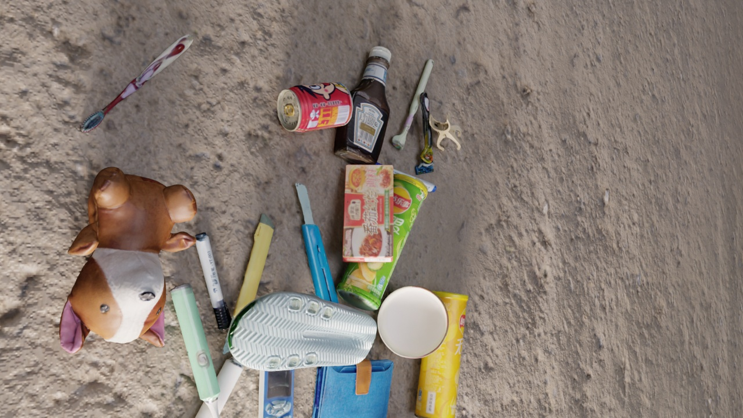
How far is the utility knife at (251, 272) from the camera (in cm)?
72.2
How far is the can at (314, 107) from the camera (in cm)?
77.6
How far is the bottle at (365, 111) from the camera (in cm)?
85.4
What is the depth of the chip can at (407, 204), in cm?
84.2
